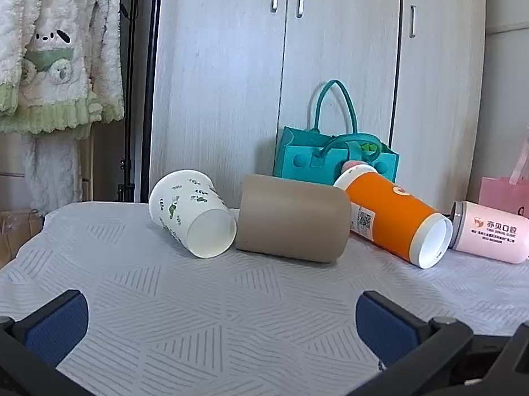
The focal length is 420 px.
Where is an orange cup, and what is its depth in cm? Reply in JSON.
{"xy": [391, 218], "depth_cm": 40.7}
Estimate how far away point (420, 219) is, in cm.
38.2
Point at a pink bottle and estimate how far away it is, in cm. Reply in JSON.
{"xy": [482, 231], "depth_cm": 41.2}
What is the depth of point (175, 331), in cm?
26.3
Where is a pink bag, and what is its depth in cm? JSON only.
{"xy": [519, 193], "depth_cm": 88.2}
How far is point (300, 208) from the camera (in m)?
0.370
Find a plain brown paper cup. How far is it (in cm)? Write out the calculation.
Location: (288, 218)
Edges: (240, 211), (348, 228)
Size in the image = sqrt((348 - 240)^2 + (228 - 211)^2) = 109 px
Physical size ≈ 10.1 cm
Distance from the camera = focal length * physical size / size in the image = 420 * 10.1 / 109 = 38.9 cm
